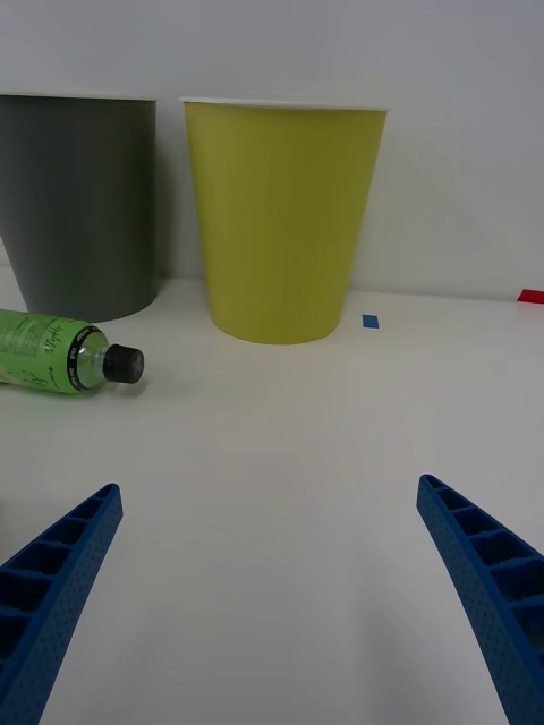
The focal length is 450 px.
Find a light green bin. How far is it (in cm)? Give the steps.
Position in the image: (283, 216)
Edges: (268, 343), (284, 104)
Size in the image = √((284 - 268)² + (343 - 104)²) = 240 px
Real size ≈ 22.6 cm
Depth = focal length · real size / size in the image = 450 · 22.6 / 240 = 42.4 cm
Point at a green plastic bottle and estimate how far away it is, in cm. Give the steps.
Position in the image: (51, 355)
Edges: (64, 394), (74, 319)
Size in the image = √((74 - 64)² + (394 - 319)²) = 76 px
Real size ≈ 6.4 cm
Depth = focal length · real size / size in the image = 450 · 6.4 / 76 = 37.9 cm
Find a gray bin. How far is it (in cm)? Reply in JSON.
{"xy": [76, 204], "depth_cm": 43.5}
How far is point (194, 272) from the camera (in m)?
0.65
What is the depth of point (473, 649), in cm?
21.8
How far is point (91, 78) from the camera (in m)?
0.52
